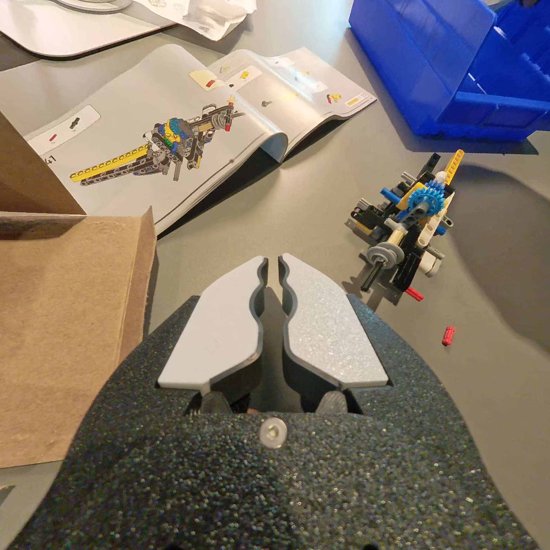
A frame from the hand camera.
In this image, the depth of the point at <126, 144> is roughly 17.6 cm.
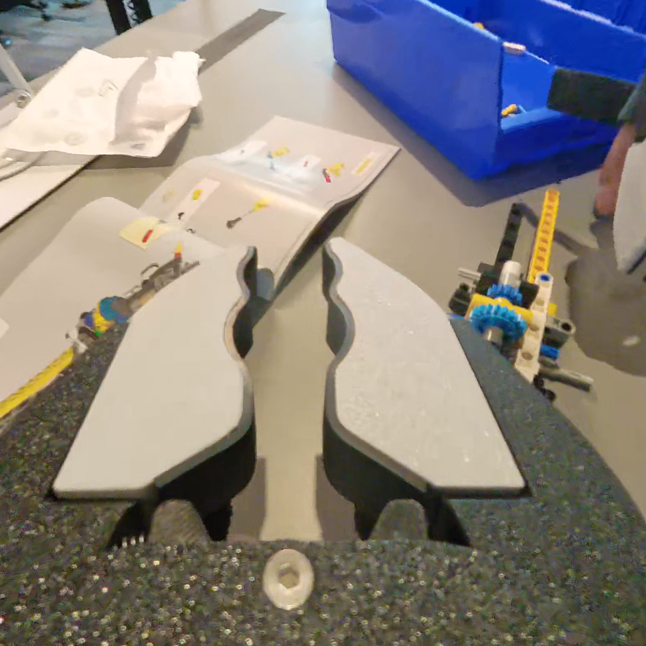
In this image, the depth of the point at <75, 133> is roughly 36.1 cm.
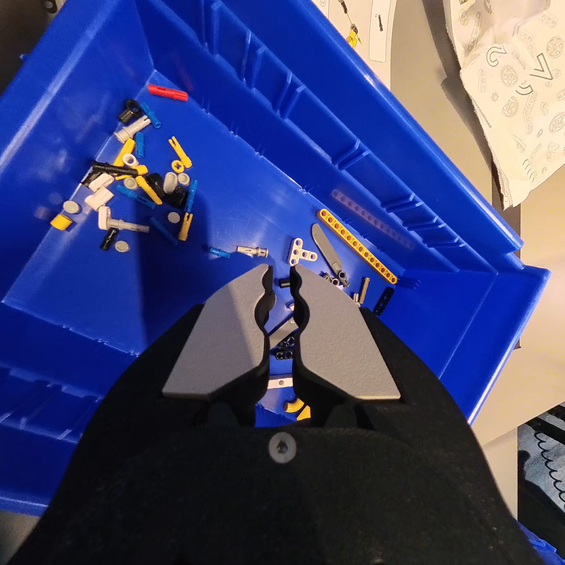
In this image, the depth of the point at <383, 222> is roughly 18.4 cm.
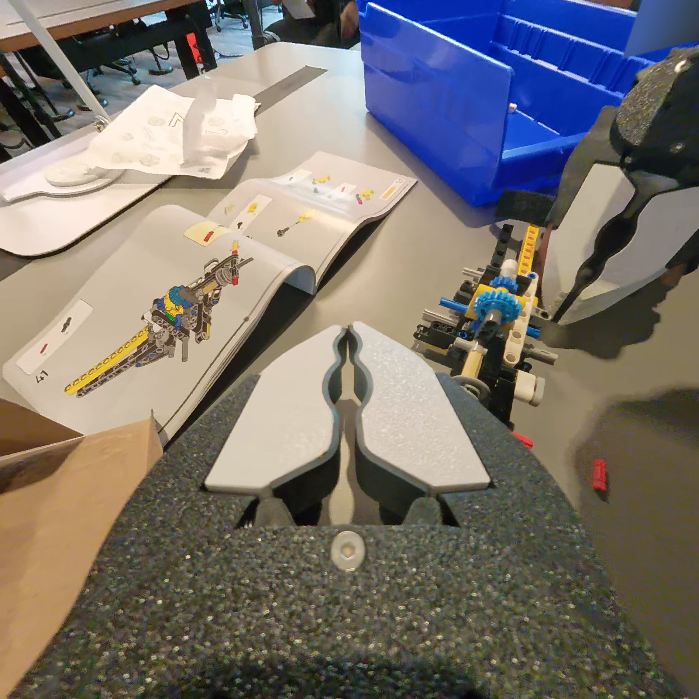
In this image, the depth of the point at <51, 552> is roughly 13.6 cm.
